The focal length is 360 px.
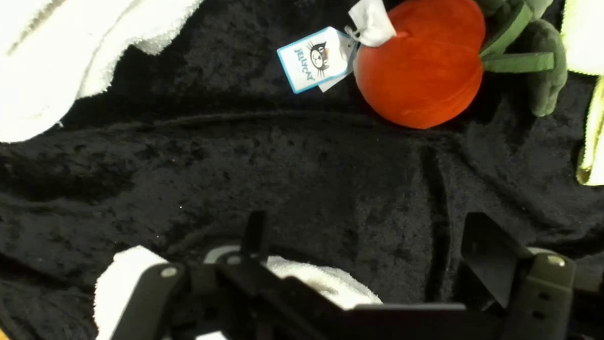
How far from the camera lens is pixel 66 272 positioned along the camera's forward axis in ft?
0.832

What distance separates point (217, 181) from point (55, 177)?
0.108 metres

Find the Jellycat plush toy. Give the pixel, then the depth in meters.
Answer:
[420, 63], 0.194 meters

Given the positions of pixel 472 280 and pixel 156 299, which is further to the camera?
pixel 472 280

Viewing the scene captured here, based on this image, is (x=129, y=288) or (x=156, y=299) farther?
(x=129, y=288)

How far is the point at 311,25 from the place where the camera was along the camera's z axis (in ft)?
0.819

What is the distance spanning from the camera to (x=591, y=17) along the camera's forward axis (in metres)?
0.255

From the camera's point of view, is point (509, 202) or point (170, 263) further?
point (509, 202)

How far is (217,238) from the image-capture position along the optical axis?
0.263 m

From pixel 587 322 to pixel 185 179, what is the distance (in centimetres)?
22.4

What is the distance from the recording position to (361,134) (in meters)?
0.263

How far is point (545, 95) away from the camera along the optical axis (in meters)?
0.227

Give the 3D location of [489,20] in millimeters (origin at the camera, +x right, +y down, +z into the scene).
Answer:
(109, -87, 216)

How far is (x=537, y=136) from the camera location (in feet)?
0.911

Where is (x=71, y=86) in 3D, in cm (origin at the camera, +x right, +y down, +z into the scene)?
(-13.0, -4.7, 20.6)

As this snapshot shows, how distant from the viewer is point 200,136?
0.821 feet

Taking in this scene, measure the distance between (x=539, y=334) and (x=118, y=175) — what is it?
24.7cm

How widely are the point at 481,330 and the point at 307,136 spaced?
186 mm
